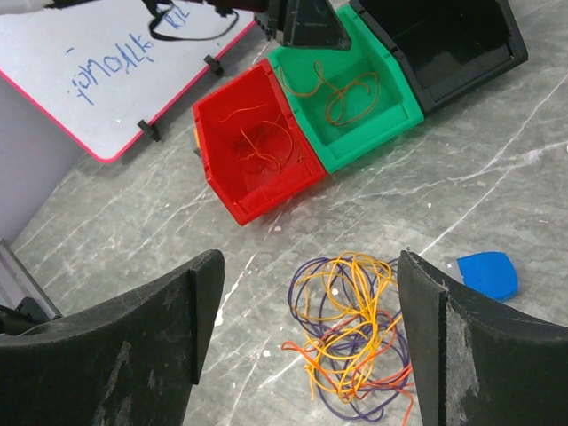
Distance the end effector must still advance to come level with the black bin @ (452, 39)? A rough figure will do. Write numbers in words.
sixteen inches
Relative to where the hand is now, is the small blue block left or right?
right
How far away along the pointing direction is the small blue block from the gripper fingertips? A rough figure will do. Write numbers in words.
three inches
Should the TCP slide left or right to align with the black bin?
right
